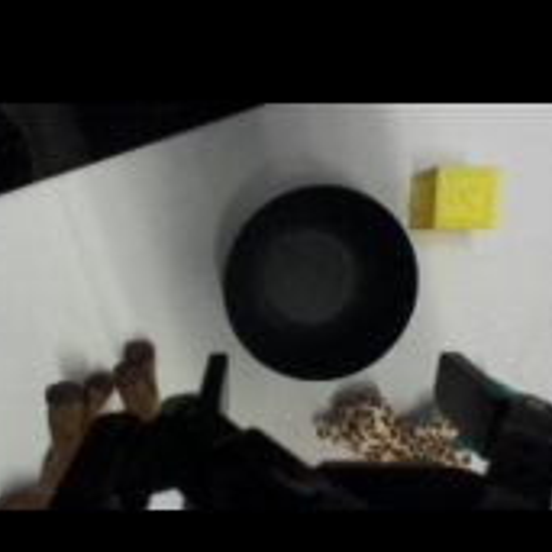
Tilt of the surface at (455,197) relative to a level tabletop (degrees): 5 deg
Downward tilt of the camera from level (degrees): 83 deg
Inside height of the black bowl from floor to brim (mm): 56 mm
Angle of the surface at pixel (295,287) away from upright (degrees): 89 deg
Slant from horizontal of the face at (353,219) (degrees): 63 deg
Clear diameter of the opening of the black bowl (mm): 166 mm
